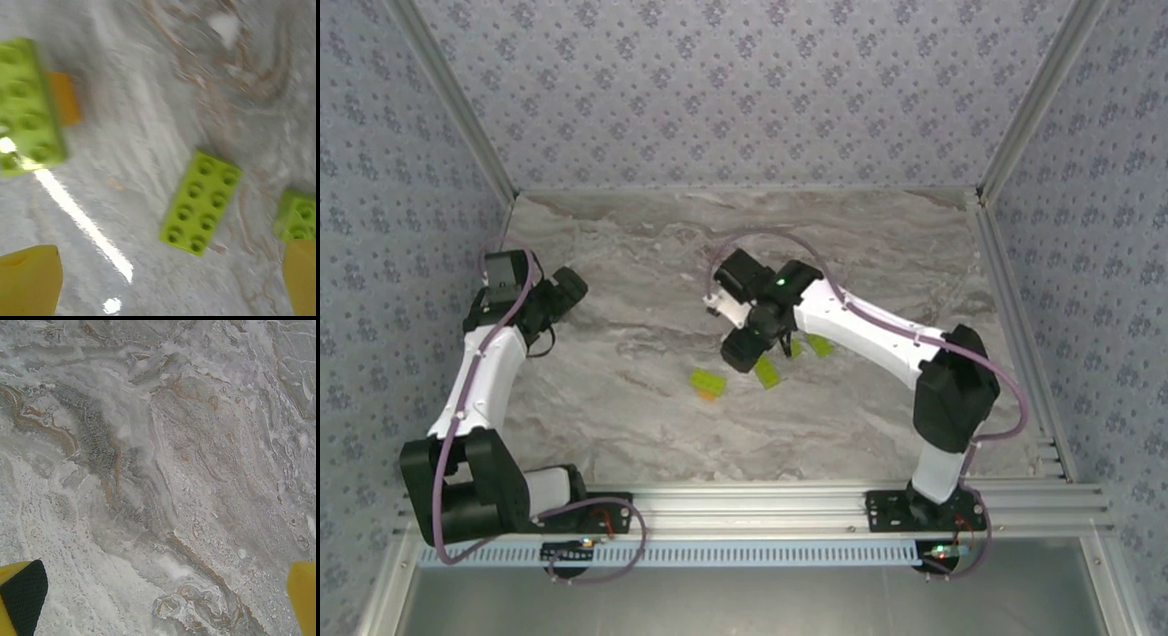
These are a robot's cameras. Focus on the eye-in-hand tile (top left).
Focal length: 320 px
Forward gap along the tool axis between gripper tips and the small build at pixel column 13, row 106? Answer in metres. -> 0.074
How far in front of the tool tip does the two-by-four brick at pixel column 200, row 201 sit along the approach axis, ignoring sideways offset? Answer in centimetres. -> 9.4
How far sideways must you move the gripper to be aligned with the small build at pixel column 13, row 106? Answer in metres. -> left 0.075
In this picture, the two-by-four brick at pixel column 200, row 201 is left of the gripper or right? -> right
